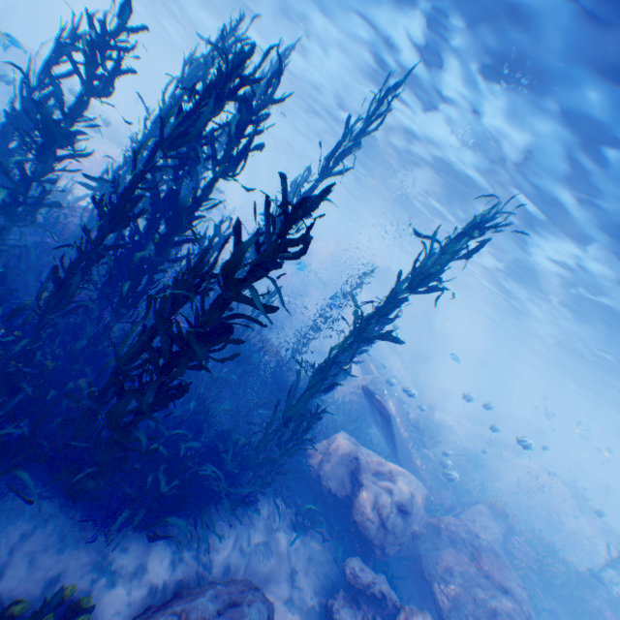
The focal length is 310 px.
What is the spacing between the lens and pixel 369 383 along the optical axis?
49.9ft

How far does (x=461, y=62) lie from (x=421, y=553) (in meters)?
15.1

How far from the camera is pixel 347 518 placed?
813cm

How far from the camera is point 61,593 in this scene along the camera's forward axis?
364 cm

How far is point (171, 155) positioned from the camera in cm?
420

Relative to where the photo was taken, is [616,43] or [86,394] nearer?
[86,394]

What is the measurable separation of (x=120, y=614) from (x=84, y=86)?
813 centimetres

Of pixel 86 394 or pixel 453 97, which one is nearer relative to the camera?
pixel 86 394

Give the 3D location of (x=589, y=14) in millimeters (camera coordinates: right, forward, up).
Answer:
(6054, 6715, 6411)

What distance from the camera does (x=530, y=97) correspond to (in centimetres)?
941

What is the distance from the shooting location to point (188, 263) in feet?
13.4

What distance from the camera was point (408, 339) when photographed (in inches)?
1481

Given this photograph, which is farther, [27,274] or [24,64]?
[24,64]

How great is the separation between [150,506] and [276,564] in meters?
3.33

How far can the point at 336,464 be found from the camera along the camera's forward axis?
866 cm

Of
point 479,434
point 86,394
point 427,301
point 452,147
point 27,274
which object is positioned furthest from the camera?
point 427,301

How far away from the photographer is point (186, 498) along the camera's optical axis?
16.8 feet

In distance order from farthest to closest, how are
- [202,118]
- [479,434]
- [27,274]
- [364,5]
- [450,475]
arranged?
[479,434]
[450,475]
[364,5]
[27,274]
[202,118]

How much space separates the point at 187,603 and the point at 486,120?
15.7m

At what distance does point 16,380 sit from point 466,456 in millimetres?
27414

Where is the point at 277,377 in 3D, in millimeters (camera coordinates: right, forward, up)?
(-1131, 10805, -2347)

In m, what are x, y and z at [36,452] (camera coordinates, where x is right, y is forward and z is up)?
(-4.07, 4.61, -2.13)

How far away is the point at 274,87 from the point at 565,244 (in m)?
15.9
